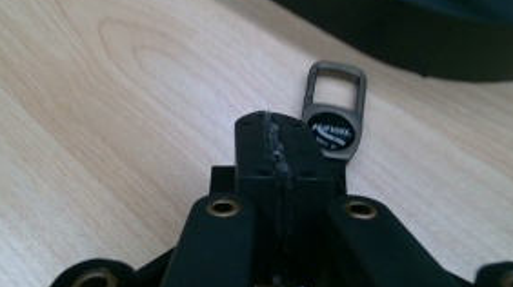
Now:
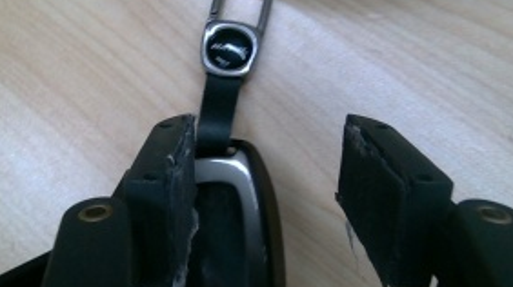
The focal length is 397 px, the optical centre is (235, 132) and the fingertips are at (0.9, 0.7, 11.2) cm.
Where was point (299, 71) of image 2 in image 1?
[397, 159]
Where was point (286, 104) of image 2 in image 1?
[388, 192]
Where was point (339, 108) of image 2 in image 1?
[444, 197]
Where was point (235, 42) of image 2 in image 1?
[335, 124]
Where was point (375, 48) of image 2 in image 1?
[472, 140]
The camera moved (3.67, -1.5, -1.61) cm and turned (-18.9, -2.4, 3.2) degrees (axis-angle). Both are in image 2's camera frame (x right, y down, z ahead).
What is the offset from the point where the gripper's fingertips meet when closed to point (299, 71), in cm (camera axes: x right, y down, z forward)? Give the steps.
Same point in image 1: (397, 159)
Lens distortion: small
With the camera's turn undone = (397, 159) rotated by (18.9, 2.4, -3.2) degrees = (421, 15)
Shift in x = 421 - 299 = 122 px
Pixels from centre = 421 - 235 = 186 px
Depth = (focal length · move right - pixels from centre · move ahead) / shift = (397 · 3.67 - 186 · (-1.61)) / 122 = (1456.99 - (-299.46)) / 122 = 1756.45 / 122 = 14.4 cm
Right of the camera = (x - centre x) · depth / focal length = (299 - 235) · 14.4 / 397 = 2.3 cm
Down from the camera = (y - centre y) · depth / focal length = (71 - 132) · 14.4 / 397 = -2.2 cm
Offset = (right, down, depth) - fingertips = (2.3, -2.2, 14.4) - (0.9, 0.7, 11.2) = (1.4, -2.9, 3.2) cm
Would the fingertips close on that exact spot? no
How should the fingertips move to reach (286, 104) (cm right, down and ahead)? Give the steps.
Same point in image 1: (388, 192)
Lens distortion: small
With the camera's turn undone = (388, 192) rotated by (18.9, 2.4, -3.2) degrees = (408, 50)
Shift in x = 408 - 286 = 122 px
Pixels from centre = 408 - 235 = 173 px
Depth = (focal length · move right - pixels from centre · move ahead) / shift = (397 · 3.67 - 173 · (-1.61)) / 122 = (1456.99 - (-278.53)) / 122 = 1735.52 / 122 = 14.2 cm
Right of the camera = (x - centre x) · depth / focal length = (286 - 235) · 14.2 / 397 = 1.8 cm
Down from the camera = (y - centre y) · depth / focal length = (104 - 132) · 14.2 / 397 = -1.0 cm
Offset = (right, down, depth) - fingertips = (1.8, -1.0, 14.2) - (0.9, 0.7, 11.2) = (0.9, -1.7, 3.0) cm
Would the fingertips close on that exact spot? no
